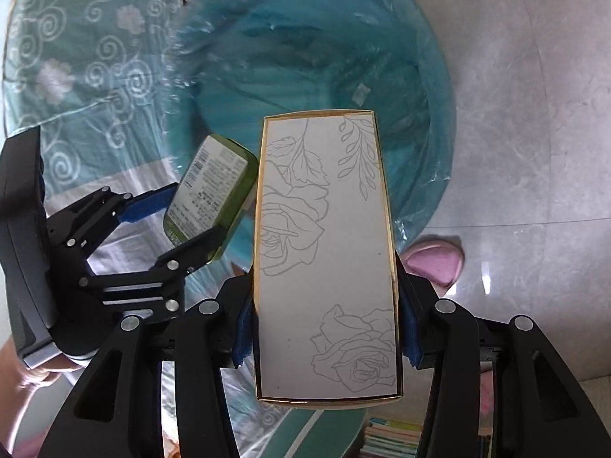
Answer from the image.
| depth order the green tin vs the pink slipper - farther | the pink slipper |
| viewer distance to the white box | 9.0 cm |
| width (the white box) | 4.8 cm |
